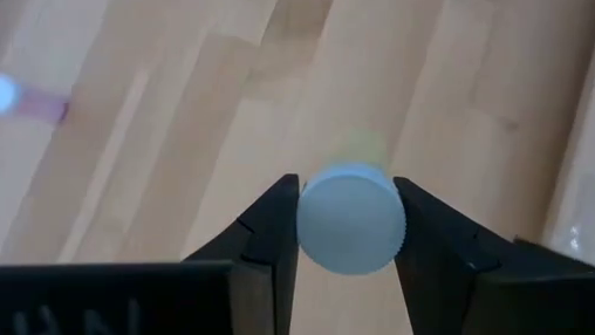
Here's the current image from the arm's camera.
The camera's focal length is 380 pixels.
Test item: indicate whether the small bottle seen at (x=5, y=97) is located left or right of the gripper. Format: JSON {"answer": "left"}
depth of the small bottle seen at (x=5, y=97)
[cm] Format: JSON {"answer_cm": 26.2}
